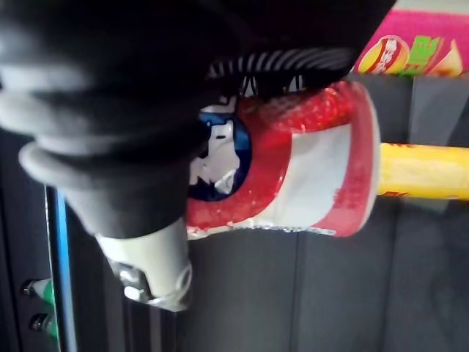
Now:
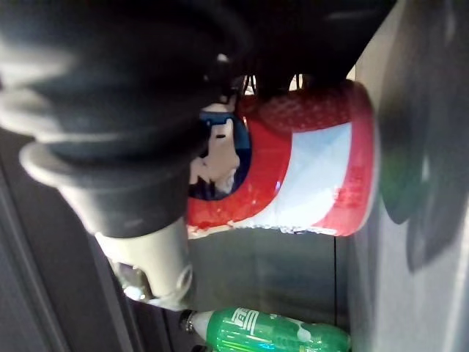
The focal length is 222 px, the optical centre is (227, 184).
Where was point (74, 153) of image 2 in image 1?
on the gripper
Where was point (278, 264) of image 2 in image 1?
hidden
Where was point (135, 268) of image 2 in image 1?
on the gripper
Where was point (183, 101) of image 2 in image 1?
on the gripper
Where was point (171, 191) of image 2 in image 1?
on the gripper
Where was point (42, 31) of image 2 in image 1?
on the gripper
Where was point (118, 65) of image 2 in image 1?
on the gripper
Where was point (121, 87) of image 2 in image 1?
on the gripper
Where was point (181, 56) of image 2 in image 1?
on the gripper
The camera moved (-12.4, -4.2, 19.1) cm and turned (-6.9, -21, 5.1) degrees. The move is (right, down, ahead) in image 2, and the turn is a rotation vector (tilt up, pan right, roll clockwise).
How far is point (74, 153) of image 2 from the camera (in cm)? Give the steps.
In image 1: it moves with the camera, so can't triangulate
Depth by eye ≈ 5.0 cm
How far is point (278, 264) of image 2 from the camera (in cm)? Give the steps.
In image 1: hidden, so can't triangulate
Depth by eye ≈ 34.8 cm
